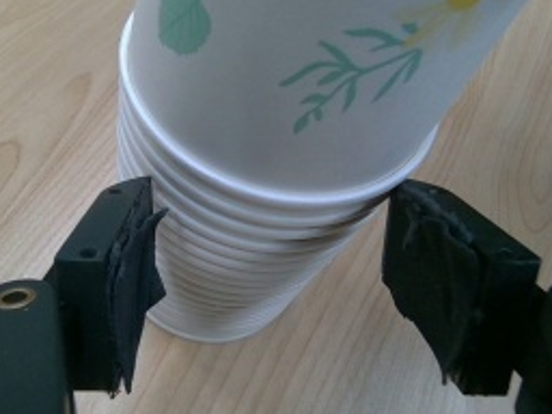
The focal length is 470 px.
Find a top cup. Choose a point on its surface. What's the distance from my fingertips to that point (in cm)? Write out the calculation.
Where the fingertips would meet: pixel (264, 238), depth ≈ 11.4 cm
Top cup: pixel (309, 50), depth ≈ 7.6 cm
Forward = object depth - fingertip depth = 7.6 - 11.4 = -3.8 cm
Right of the fingertips ≈ 0.4 cm
Down from the fingertips ≈ -3.3 cm
Total distance = √(forward² + right² + down²) = √((-3.8)² + 0.4² + (-3.3)²) = 5.0 cm
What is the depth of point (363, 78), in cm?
7.9
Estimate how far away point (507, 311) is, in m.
0.072
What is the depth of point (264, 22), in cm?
7.5
